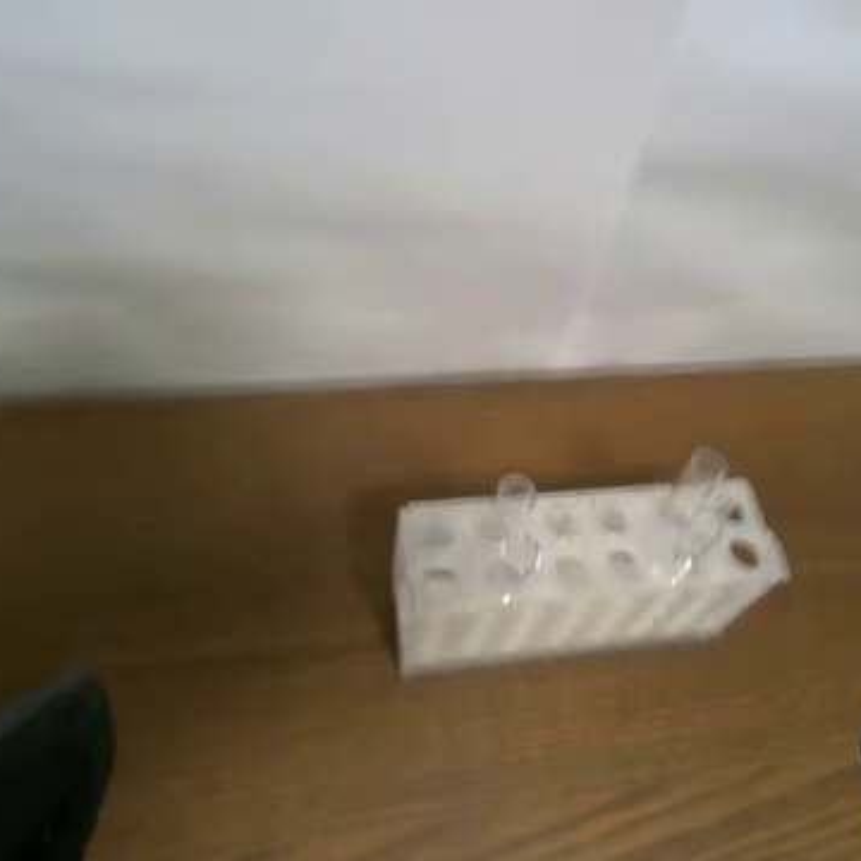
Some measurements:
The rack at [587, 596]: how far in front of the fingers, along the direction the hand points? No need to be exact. 0.22 m.
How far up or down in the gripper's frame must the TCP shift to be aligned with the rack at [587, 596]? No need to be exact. Down 0.16 m.
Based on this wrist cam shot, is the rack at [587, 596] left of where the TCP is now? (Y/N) N
